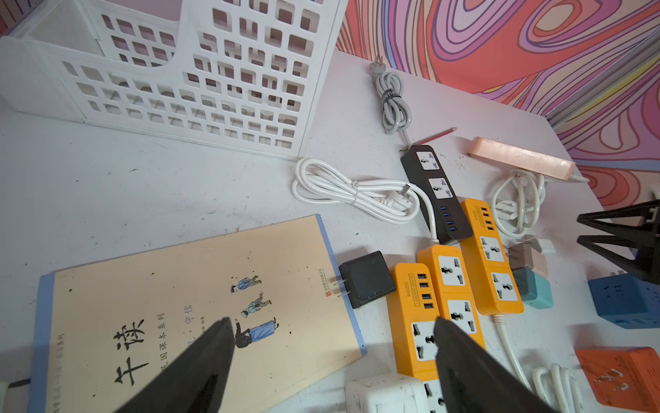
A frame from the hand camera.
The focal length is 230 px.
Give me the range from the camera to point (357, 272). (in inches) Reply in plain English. It's roughly 10.5 inches from the lens.
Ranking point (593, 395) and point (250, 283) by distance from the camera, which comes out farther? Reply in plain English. I'd go with point (593, 395).
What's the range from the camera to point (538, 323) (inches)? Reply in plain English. Roughly 13.4 inches.
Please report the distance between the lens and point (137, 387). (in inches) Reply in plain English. That's 7.3 inches.
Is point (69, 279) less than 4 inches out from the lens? no
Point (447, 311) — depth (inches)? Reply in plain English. The depth is 10.7 inches.
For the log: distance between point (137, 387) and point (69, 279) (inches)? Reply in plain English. About 4.3 inches.
